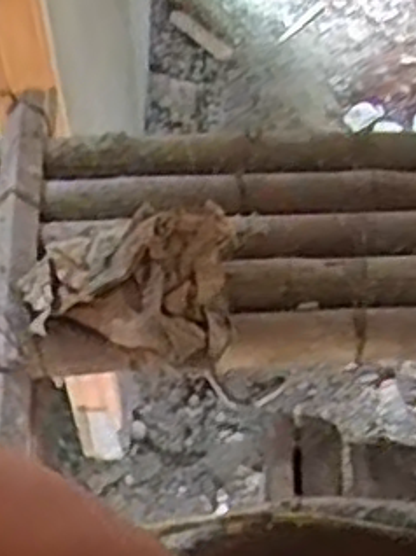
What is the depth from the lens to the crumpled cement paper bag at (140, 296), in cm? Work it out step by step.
Edge pixels: (17, 285), (226, 285)
Actual size across the line of sight ≈ 18.5 cm
Apparent size = 226 − 17 = 209 px
Focal length ≈ 1010 px
Distance = focal length × actual size / apparent size = 1010 × 18.5 / 209 = 89.4 cm
